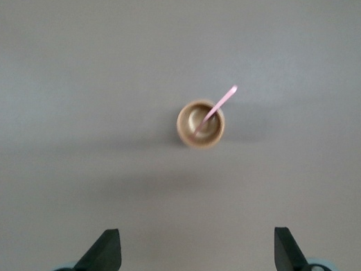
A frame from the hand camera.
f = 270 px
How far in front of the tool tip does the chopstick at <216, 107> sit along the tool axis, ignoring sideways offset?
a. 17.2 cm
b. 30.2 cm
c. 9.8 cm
b.
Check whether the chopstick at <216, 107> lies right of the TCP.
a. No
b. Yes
b.
